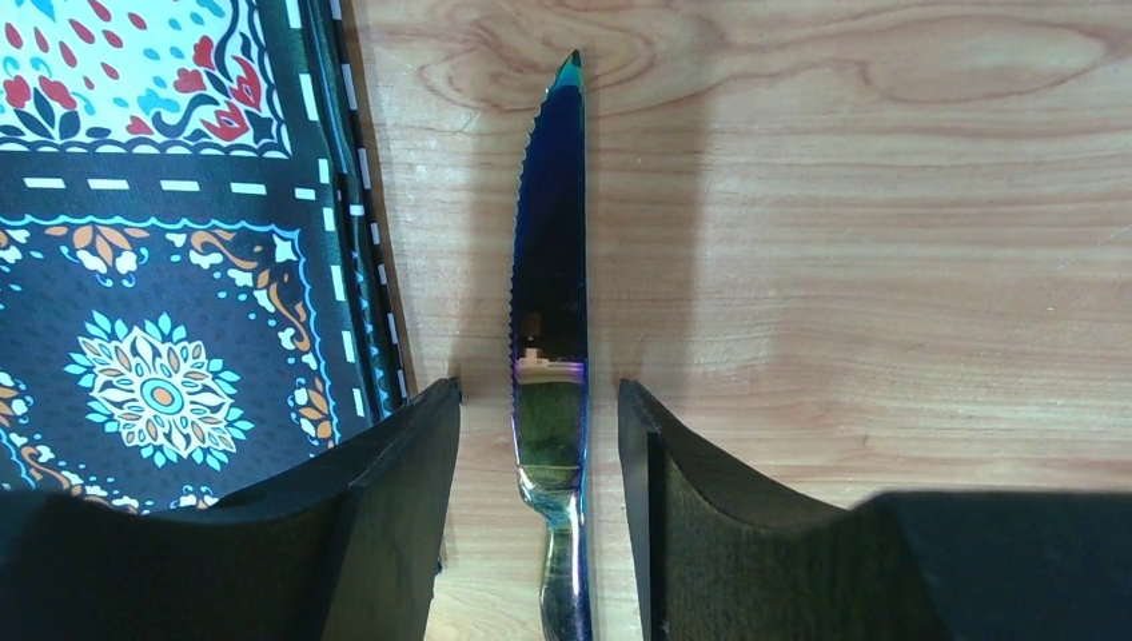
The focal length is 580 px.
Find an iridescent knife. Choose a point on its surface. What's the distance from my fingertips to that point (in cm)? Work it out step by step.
Where the fingertips would meet: pixel (537, 392), depth: about 14.9 cm
Iridescent knife: pixel (547, 270), depth: about 12.7 cm
Ahead = object depth - fingertip depth = 12.7 - 14.9 = -2.2 cm
Right of the fingertips: about 0.3 cm
Down from the fingertips: about -3.0 cm
Total distance = sqrt(ahead^2 + right^2 + down^2) = sqrt((-2.2)^2 + 0.3^2 + (-3.0)^2) = 3.7 cm
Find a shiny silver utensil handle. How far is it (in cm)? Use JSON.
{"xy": [568, 600], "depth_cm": 17.8}
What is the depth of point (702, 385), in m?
0.149
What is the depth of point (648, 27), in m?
0.108
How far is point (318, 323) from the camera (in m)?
0.134
